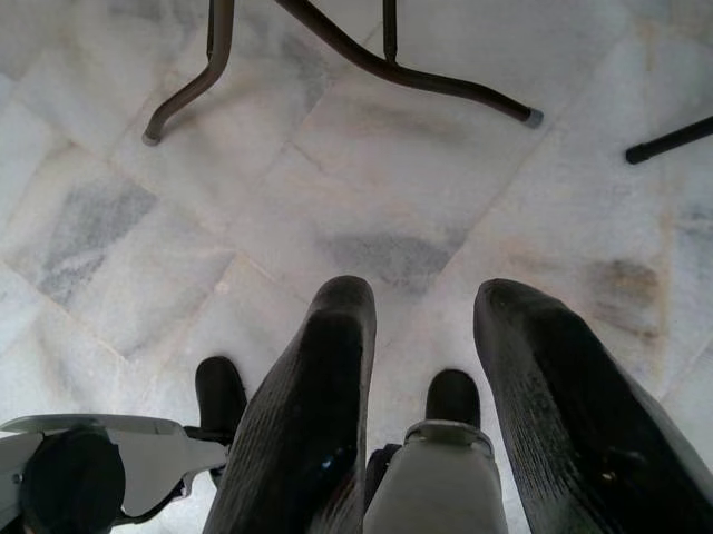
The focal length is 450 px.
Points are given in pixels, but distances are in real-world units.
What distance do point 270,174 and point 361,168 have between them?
151mm

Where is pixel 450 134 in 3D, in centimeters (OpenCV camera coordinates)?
(14.3, -20.3, 68.5)

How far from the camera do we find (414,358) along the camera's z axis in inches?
25.37

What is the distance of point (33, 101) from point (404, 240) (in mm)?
782

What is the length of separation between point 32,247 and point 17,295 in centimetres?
8.8

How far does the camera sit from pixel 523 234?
64.5 cm

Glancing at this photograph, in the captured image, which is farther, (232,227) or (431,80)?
(232,227)

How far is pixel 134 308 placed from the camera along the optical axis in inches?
29.02

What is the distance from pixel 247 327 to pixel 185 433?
8.18 inches

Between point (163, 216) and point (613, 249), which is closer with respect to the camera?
point (613, 249)

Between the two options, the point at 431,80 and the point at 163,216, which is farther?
the point at 163,216

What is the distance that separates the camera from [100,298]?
2.471ft

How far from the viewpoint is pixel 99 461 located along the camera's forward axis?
366 millimetres

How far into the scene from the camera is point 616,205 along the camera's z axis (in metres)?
0.631

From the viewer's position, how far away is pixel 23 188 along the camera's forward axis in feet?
2.716

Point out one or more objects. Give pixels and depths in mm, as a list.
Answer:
- marble floor (368, 167): 701 mm

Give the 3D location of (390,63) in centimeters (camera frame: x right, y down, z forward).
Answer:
(4.2, -25.2, 55.5)

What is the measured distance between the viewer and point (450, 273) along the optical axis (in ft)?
2.145
